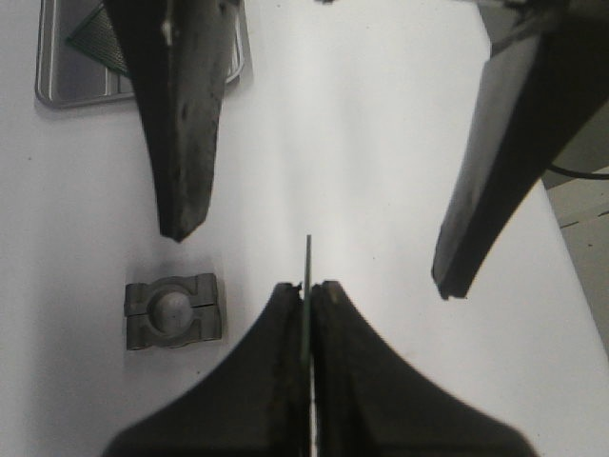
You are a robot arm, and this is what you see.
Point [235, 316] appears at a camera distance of 280 mm.
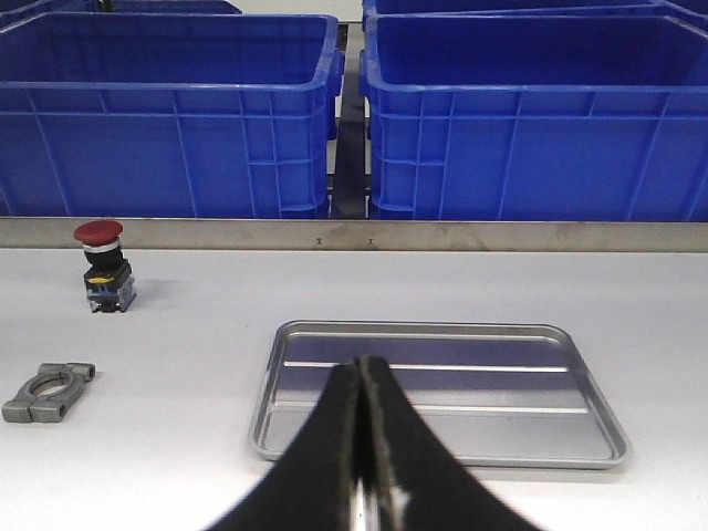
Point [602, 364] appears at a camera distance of 425 mm.
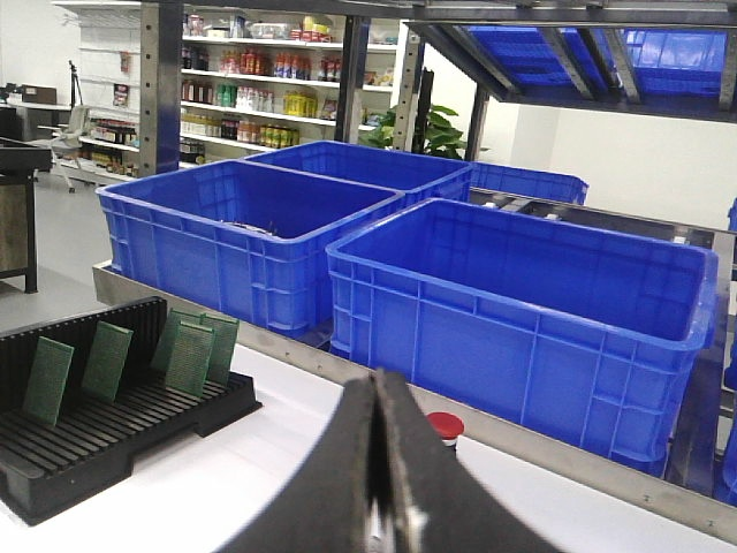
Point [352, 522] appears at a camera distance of 67 mm.
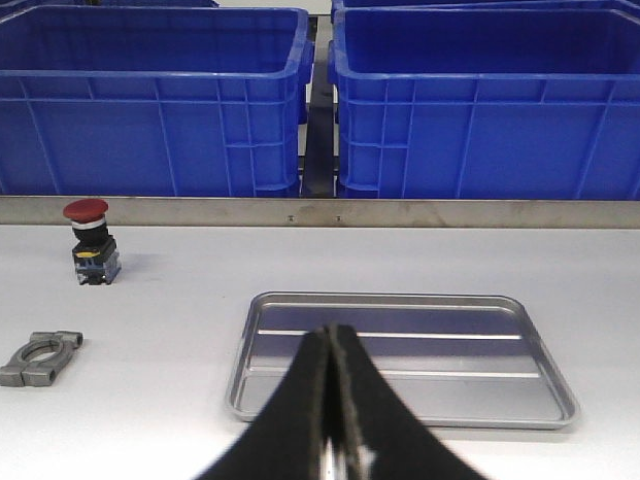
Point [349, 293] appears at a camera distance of 467 mm.
